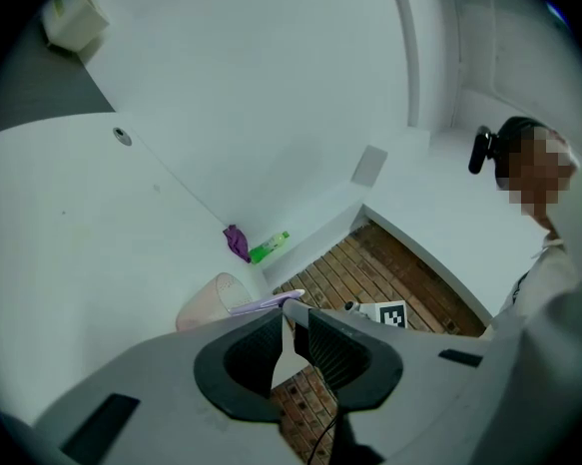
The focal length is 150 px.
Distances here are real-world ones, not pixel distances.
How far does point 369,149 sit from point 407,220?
41.0 cm

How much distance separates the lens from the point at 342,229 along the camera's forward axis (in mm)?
783

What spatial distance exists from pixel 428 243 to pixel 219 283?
75.3cm

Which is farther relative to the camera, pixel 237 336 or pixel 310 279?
pixel 310 279

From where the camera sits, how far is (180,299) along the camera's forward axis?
0.181 meters

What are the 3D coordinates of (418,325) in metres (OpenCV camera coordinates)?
(0.531, 0.385, 0.448)

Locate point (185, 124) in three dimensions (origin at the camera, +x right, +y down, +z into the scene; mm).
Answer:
(-297, -308, 322)

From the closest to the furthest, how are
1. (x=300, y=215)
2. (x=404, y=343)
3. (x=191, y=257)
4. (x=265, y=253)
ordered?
1. (x=404, y=343)
2. (x=191, y=257)
3. (x=265, y=253)
4. (x=300, y=215)

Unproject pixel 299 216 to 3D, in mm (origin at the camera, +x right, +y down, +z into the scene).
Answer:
(46, -84, 761)

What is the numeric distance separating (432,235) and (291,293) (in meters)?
0.701

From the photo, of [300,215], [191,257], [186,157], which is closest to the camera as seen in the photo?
[191,257]

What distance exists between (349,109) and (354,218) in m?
0.532

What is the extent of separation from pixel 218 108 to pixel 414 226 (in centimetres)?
87.0

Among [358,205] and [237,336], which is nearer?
[237,336]

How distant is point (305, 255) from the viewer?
758mm

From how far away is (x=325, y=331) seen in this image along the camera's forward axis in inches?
3.32

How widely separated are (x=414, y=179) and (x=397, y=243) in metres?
0.411

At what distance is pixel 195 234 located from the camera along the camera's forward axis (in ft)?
1.113

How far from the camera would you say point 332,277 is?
2.347 feet

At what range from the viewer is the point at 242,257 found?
0.538 metres

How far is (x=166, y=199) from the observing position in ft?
0.972

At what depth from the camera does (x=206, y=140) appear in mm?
380
